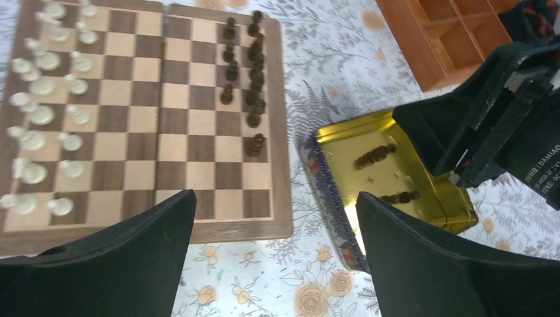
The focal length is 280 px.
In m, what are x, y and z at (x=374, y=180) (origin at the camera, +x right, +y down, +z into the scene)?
(0.125, 0.025, 0.380)

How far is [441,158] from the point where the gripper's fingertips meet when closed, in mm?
138

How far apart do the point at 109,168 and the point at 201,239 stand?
0.116 metres

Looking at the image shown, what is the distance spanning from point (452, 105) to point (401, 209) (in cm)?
20.3

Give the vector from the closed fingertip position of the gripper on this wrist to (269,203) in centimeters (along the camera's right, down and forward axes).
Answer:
(-1.2, 2.8, 16.4)

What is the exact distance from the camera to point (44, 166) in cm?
26.7

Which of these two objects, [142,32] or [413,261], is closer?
[413,261]

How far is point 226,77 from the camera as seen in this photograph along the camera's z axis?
0.341 metres

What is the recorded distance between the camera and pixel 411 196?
36.3 centimetres

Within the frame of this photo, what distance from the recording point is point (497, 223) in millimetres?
416

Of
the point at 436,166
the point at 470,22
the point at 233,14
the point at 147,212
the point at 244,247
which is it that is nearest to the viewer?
the point at 147,212

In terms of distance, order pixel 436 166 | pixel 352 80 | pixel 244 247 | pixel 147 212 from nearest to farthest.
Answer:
pixel 147 212 → pixel 436 166 → pixel 244 247 → pixel 352 80

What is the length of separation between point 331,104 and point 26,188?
1.159 feet

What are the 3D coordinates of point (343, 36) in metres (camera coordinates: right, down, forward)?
(0.097, -0.195, 0.442)

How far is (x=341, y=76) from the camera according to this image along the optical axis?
0.418m

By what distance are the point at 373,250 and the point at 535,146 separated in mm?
122

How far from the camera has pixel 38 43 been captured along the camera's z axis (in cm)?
27.2

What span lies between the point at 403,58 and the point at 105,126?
1.439ft

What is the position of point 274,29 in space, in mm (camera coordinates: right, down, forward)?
(-10, -178, 381)

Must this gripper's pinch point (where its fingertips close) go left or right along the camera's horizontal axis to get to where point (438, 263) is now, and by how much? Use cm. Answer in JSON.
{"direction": "right", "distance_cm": 4.3}

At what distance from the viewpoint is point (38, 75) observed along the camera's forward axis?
265mm

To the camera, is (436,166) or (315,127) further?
(315,127)

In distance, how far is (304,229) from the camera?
341 mm

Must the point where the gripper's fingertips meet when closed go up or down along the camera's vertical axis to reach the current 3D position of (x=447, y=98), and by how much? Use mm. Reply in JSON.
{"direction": "up", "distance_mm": 65}

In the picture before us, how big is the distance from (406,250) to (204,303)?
261 millimetres

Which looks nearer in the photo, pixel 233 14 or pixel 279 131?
pixel 279 131

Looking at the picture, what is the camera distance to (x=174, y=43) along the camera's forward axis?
1.105 ft
